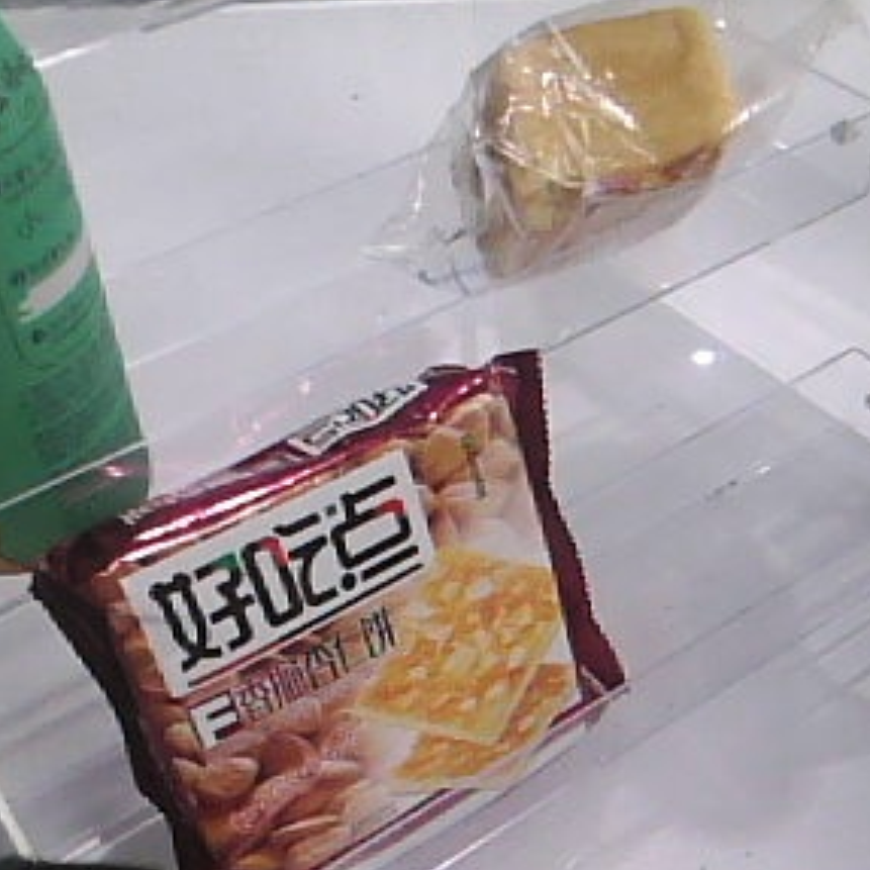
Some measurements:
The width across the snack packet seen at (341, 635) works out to 0.13 m.
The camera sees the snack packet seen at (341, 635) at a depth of 0.38 m.
